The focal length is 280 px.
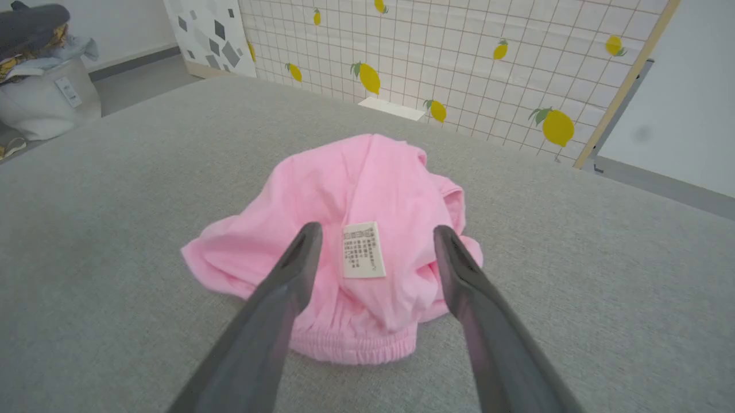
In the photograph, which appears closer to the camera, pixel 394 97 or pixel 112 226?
pixel 112 226

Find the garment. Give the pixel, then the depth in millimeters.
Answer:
(350, 229), 148 millimeters

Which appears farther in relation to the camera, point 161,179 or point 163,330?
point 161,179

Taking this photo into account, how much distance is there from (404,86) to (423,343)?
86.8 centimetres

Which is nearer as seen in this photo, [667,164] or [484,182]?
[484,182]

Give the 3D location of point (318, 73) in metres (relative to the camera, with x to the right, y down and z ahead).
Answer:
(-0.181, -0.489, 1.049)

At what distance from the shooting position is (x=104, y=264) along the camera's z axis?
8.85 inches

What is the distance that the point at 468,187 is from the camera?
295mm

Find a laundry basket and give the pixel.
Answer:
[43, 92]

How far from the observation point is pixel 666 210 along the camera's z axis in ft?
0.96

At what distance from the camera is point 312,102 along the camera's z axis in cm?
45.1

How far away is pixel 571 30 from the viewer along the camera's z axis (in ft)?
2.04

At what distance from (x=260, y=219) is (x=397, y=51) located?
2.806 feet

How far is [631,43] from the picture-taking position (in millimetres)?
580

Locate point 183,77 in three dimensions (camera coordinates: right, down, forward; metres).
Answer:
(-0.971, -0.671, 1.469)

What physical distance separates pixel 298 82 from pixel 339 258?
1.13 metres

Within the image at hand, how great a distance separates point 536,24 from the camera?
0.65 m

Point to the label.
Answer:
(363, 250)

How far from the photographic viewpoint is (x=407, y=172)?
6.55 inches

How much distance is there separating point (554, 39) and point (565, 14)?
52mm
